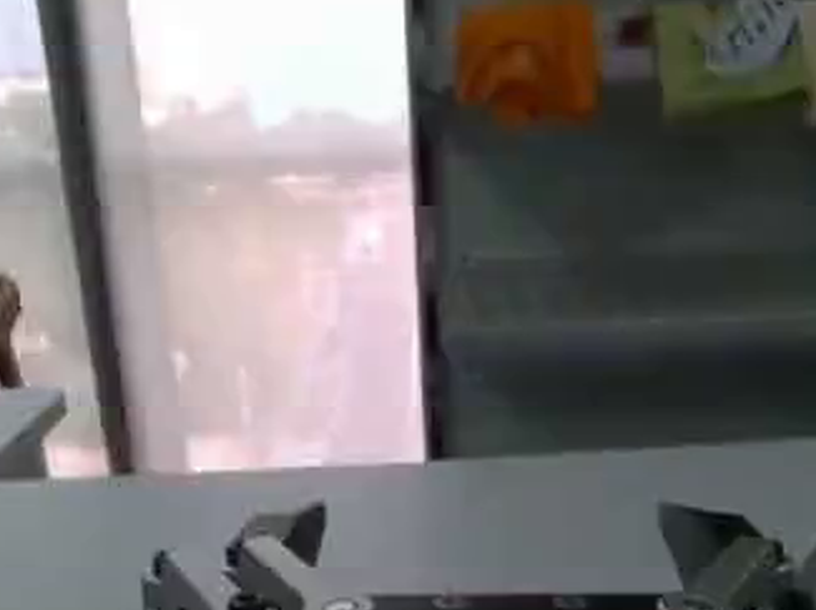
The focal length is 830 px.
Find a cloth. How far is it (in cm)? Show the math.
Position in the image: (528, 38)
Endpoints: (458, 61), (598, 61)
Size in pixels = 598 - 458 = 140 px
Physical size ≈ 17.9 cm
Depth = focal length × physical size / size in pixels = 830 × 17.9 / 140 = 106.1 cm
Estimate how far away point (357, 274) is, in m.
1.71
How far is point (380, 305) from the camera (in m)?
1.72
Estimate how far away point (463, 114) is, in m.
1.44
